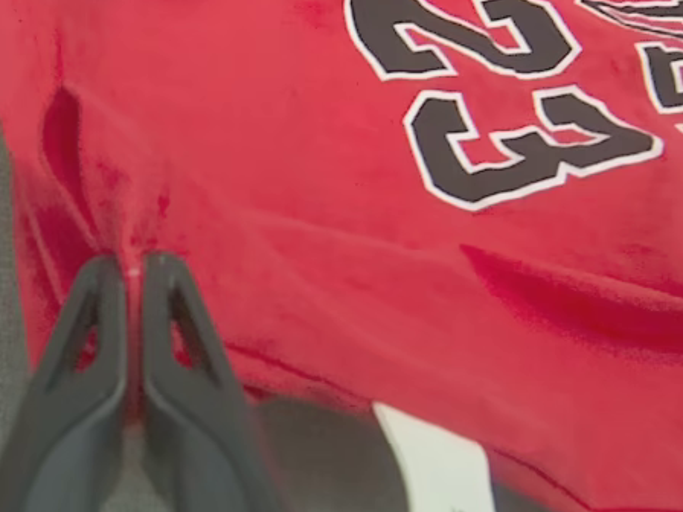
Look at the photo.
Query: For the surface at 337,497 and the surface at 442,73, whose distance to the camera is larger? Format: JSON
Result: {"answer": "surface at 442,73"}
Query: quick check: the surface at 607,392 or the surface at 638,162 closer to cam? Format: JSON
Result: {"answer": "surface at 607,392"}
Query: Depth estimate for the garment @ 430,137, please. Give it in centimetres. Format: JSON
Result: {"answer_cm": 24.6}
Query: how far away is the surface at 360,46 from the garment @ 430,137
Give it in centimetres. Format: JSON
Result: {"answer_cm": 3.9}
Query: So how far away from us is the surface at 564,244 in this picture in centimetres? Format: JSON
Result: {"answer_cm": 24.3}
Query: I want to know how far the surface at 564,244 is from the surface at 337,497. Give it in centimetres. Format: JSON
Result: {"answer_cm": 10.6}
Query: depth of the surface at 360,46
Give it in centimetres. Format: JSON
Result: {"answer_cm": 25.5}
